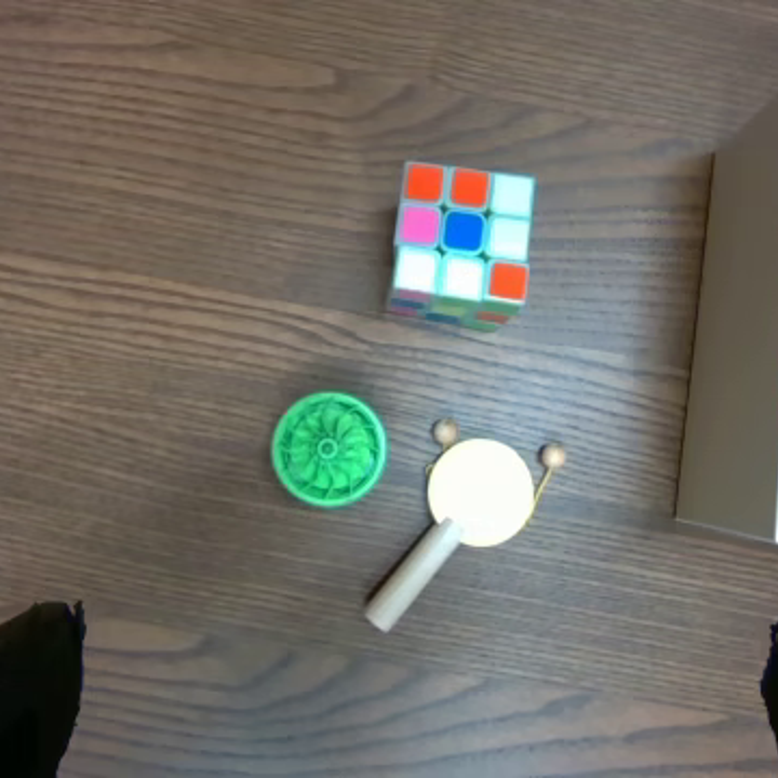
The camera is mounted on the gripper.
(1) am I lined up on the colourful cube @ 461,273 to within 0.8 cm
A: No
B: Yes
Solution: A
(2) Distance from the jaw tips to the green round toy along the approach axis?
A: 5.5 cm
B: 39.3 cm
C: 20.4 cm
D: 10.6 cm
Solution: C
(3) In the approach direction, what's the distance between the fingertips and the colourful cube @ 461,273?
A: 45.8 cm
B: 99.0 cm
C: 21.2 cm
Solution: C
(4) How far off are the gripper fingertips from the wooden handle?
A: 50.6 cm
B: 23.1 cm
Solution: B
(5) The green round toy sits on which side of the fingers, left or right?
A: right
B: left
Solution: B
